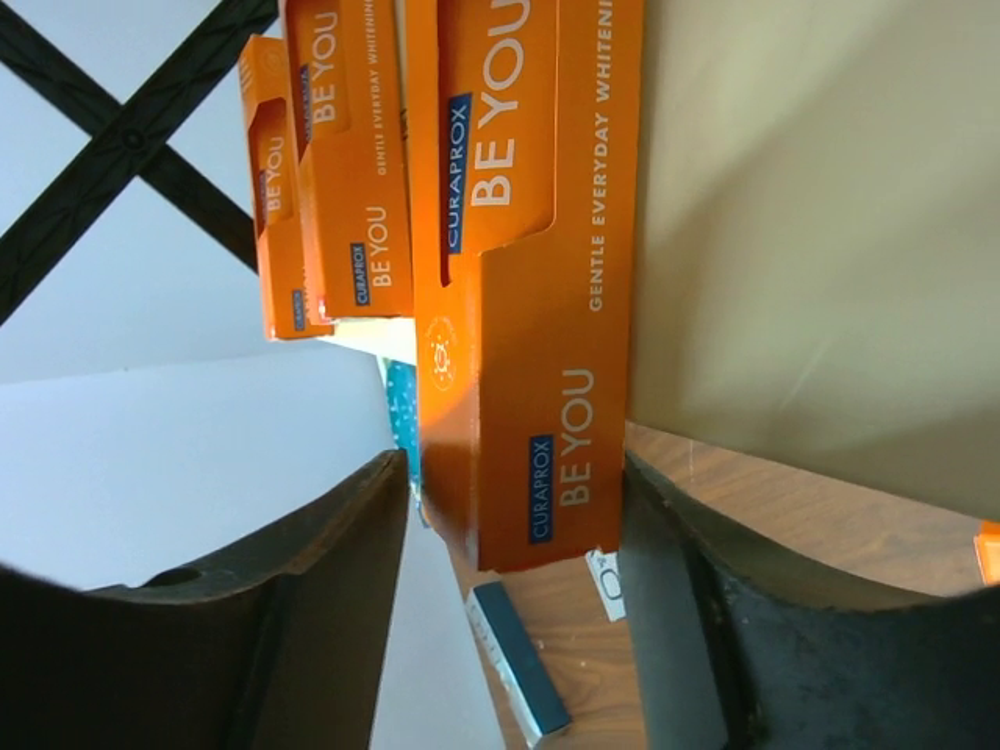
(1) Relative to the gripper, is the slim orange cardboard toothpaste box at column 261, row 61 on the left?
A. No
B. Yes
Solution: B.
(2) if the hand moves 60 cm straight ahead, does it still fall short of the slim orange cardboard toothpaste box at column 261, row 61
A. No
B. Yes
Solution: A.
